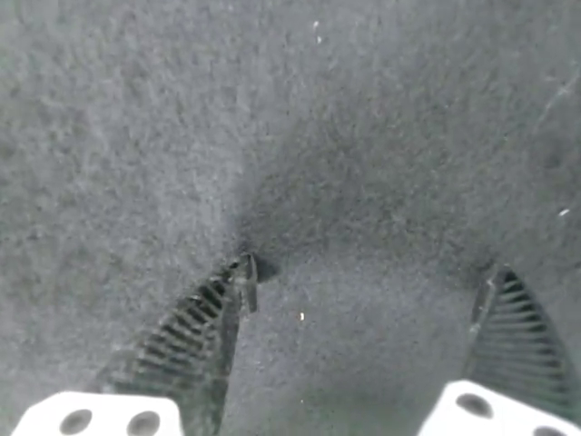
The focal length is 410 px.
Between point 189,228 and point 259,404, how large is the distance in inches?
2.80

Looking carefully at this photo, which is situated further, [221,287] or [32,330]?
[32,330]

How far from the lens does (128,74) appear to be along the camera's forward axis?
99 millimetres

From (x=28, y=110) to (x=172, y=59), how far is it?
0.126 feet

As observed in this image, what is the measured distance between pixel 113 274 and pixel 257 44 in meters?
0.077

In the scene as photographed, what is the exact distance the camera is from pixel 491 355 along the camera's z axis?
0.085m

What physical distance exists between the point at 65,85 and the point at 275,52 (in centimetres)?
5.1

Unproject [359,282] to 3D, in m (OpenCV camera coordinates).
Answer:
(0.022, 0.021, 0.125)

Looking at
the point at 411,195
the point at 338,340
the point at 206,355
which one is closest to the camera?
the point at 206,355

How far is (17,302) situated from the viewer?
0.411ft

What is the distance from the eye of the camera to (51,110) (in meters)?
0.102

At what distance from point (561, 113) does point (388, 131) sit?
0.043 meters

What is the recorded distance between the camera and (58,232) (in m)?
0.116

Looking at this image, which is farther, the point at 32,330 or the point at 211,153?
the point at 32,330

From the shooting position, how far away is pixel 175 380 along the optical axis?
0.082 metres

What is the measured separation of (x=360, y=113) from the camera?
0.103 metres

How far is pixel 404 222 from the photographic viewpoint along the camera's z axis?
116 mm

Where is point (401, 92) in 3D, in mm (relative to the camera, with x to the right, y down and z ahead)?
(28, -29, 101)

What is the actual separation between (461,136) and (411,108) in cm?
1.6

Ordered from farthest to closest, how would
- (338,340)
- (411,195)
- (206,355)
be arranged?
1. (338,340)
2. (411,195)
3. (206,355)

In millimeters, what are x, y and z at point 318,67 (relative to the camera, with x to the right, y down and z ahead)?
(8, -34, 99)

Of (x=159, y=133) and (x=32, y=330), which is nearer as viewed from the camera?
(x=159, y=133)

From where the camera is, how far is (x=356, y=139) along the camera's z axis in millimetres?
106
